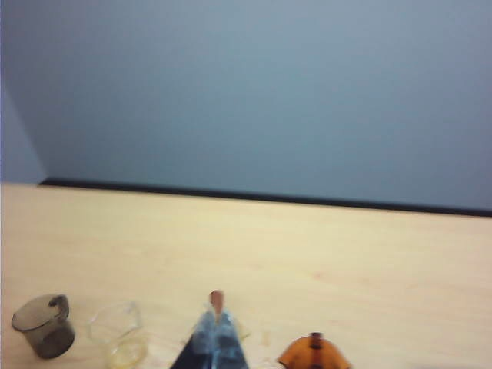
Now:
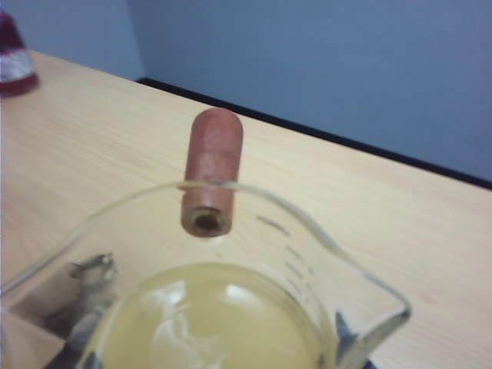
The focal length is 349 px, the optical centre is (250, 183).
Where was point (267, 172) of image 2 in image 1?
[160, 226]
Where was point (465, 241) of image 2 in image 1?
[277, 235]
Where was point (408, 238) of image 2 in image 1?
[247, 242]
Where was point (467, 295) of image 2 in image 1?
[277, 261]
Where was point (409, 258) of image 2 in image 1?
[247, 252]
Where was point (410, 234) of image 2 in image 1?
[248, 239]
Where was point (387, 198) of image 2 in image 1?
[235, 223]
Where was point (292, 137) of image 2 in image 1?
[175, 200]
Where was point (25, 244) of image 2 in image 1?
out of view
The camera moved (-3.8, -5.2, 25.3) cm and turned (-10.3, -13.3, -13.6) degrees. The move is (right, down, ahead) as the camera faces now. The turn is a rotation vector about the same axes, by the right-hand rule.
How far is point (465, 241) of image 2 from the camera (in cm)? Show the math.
Same point in image 1: (277, 235)
Lens distortion: small
Corrected for the turn = (277, 235) rotated by (10.3, 13.3, 13.6) degrees = (354, 188)
Disparity in x = 354 - 465 = -111 px
Pixels from centre = 354 - 250 = 104 px
Depth = (focal length * move right - pixels from centre * move ahead) / disparity = (349 * (-3.8) - 104 * 25.3) / (-111) = (-1326.2 - 2631.2) / (-111) = -3957.4 / (-111) = 35.7 cm
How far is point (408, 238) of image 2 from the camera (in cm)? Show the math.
Same point in image 1: (247, 242)
Lens distortion: small
Corrected for the turn = (247, 242) rotated by (10.3, 13.3, 13.6) degrees = (322, 187)
Disparity in x = 322 - 408 = -86 px
Pixels from centre = 322 - 250 = 72 px
Depth = (focal length * move right - pixels from centre * move ahead) / disparity = (349 * (-3.8) - 72 * 25.3) / (-86) = (-1326.2 - 1821.6) / (-86) = -3147.8 / (-86) = 36.6 cm
